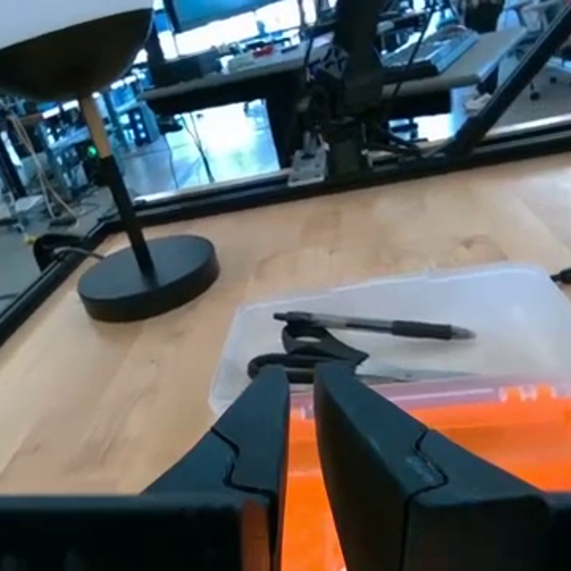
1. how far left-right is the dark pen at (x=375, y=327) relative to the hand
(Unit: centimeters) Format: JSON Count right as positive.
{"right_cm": 8.0}
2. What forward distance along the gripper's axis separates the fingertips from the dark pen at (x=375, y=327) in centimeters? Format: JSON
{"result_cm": 24.3}
